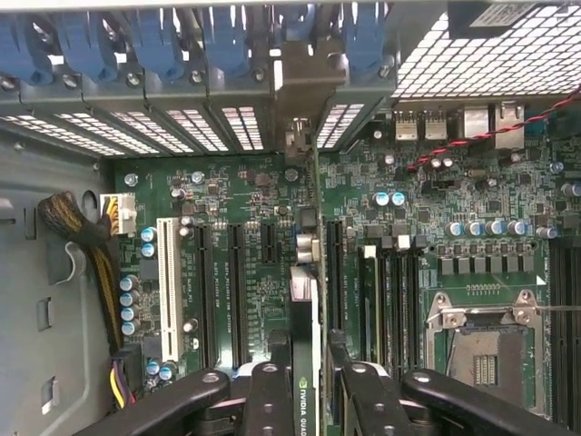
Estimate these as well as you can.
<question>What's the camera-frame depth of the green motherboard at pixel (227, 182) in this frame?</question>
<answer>8.8 in, roughly.</answer>
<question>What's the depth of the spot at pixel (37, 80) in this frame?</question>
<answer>4.4 in, roughly.</answer>
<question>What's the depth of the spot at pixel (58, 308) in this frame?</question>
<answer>6.8 in, roughly.</answer>
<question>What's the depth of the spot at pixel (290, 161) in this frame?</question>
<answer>8.5 in, roughly.</answer>
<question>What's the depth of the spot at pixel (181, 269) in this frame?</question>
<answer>8.7 in, roughly.</answer>
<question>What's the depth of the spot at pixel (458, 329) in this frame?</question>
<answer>8.8 in, roughly.</answer>
